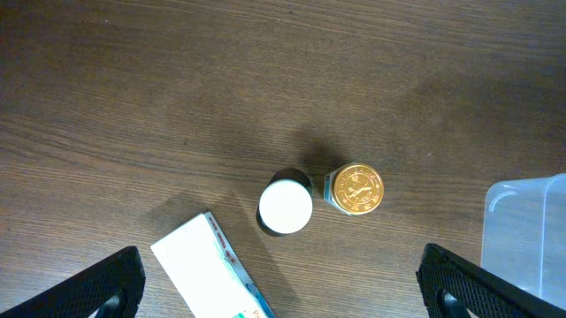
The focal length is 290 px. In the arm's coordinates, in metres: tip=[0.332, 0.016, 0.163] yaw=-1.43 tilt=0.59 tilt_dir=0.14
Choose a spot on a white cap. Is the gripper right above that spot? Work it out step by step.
White cap: at (286, 200)
Spot straight below the gripper: (282, 235)
Gap right in the picture ~ 0.002 m
Gap up in the picture ~ 0.020 m
Picture right, in the arm's axes = (cos(yaw), sin(yaw)) = (cos(-1.43), sin(-1.43)) = (0.140, -0.990)
Picture up, in the arm's axes = (-sin(yaw), cos(yaw)) = (0.990, 0.140)
Move = gap right * picture right + gap up * picture up = 0.002 * (0.140, -0.990) + 0.020 * (0.990, 0.140) = (0.020, 0.001) m
Goal = tip + move = (0.332, 0.016) + (0.020, 0.001) = (0.352, 0.017) m
Distance to move = sqrt(0.020**2 + 0.001**2) = 0.02002 m
Lined up (within 0.02 m)? 0.02002 >= 0.02, so no
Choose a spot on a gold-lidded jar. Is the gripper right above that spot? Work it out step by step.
Gold-lidded jar: at (355, 188)
Spot straight below the gripper: (282, 235)
Gap right in the picture ~ 0.056 m
Gap up in the picture ~ 0.029 m
Picture right, in the arm's axes = (cos(yaw), sin(yaw)) = (cos(-1.43), sin(-1.43)) = (0.140, -0.990)
Picture up, in the arm's axes = (-sin(yaw), cos(yaw)) = (0.990, 0.140)
Move = gap right * picture right + gap up * picture up = 0.056 * (0.140, -0.990) + 0.029 * (0.990, 0.140) = (0.037, -0.051) m
Goal = tip + move = (0.332, 0.016) + (0.037, -0.051) = (0.369, -0.035) m
Distance to move = sqrt(0.037**2 + (-0.051)**2) = 0.063 m
Lined up (within 0.02 m)? 0.063 >= 0.02, so no
